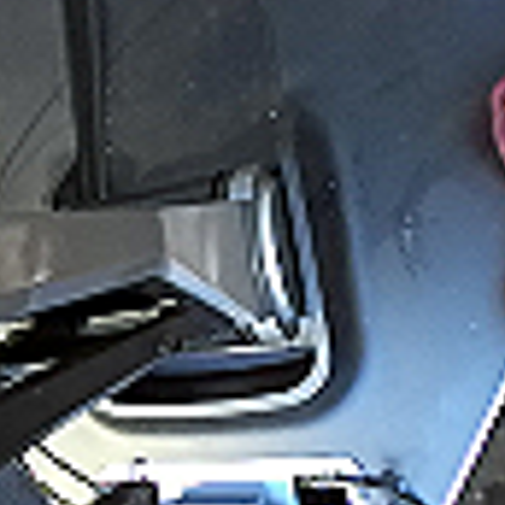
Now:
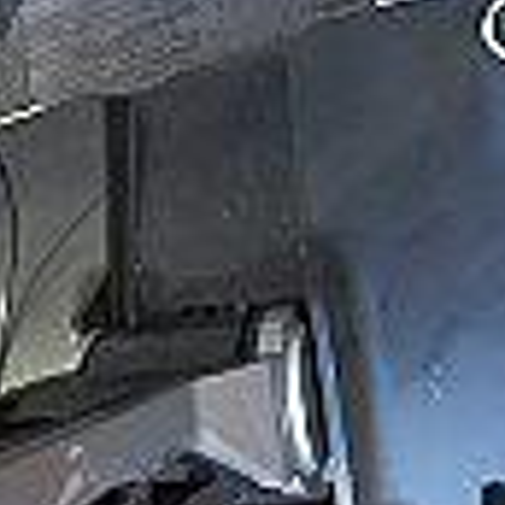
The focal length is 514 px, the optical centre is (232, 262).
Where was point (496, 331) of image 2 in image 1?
[468, 175]
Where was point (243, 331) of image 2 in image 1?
[214, 187]
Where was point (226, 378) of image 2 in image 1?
[192, 212]
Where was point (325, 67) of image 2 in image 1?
out of view
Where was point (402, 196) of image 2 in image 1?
[373, 46]
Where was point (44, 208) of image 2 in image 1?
[6, 94]
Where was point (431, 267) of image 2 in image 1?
[403, 116]
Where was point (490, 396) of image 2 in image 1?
[462, 238]
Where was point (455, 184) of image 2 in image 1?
[427, 28]
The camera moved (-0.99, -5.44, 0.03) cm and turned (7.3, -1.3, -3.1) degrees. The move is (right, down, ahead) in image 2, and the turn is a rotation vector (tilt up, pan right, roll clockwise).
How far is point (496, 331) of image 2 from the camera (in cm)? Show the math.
Match in image 1: (468, 175)
Lens distortion: small
With the camera's turn undone = (468, 175) rotated by (-7.3, 1.3, 3.1) degrees = (482, 254)
Disparity in y = 254 - 331 = -77 px
Pixels from centre = 254 - 262 = -8 px
Depth = (focal length * move down - pixels from centre * move ahead) / disparity = (514 * (-5.44) - (-8) * 0.03) / (-77) = (-2796.16 - (-0.24)) / (-77) = -2795.92 / (-77) = 36.3 cm
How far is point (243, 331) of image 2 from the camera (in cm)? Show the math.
Match in image 1: (214, 187)
Lens distortion: small
With the camera's turn undone = (214, 187) rotated by (-7.3, 1.3, 3.1) degrees = (228, 252)
Disparity in y = 252 - 331 = -79 px
Pixels from centre = 252 - 262 = -10 px
Depth = (focal length * move down - pixels from centre * move ahead) / disparity = (514 * (-5.44) - (-10) * 0.03) / (-79) = (-2796.16 - (-0.3)) / (-79) = -2795.86 / (-79) = 35.4 cm
